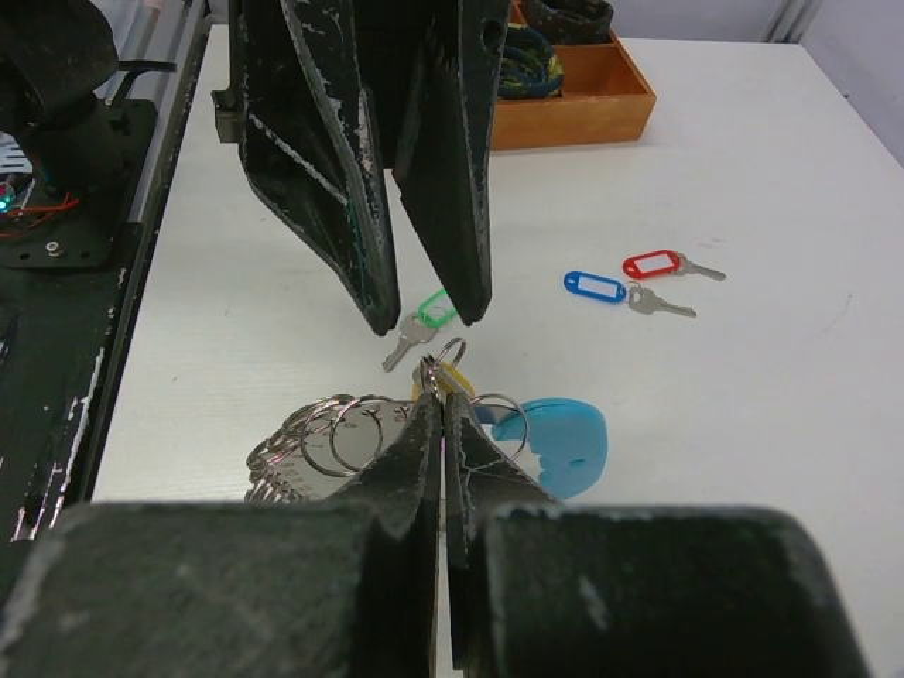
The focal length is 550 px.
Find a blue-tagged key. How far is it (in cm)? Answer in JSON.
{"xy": [601, 288], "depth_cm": 42.3}
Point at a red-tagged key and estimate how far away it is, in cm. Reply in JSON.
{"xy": [660, 262], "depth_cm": 44.5}
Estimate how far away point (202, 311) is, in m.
0.383
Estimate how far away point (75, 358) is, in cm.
35.1
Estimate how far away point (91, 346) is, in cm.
35.7
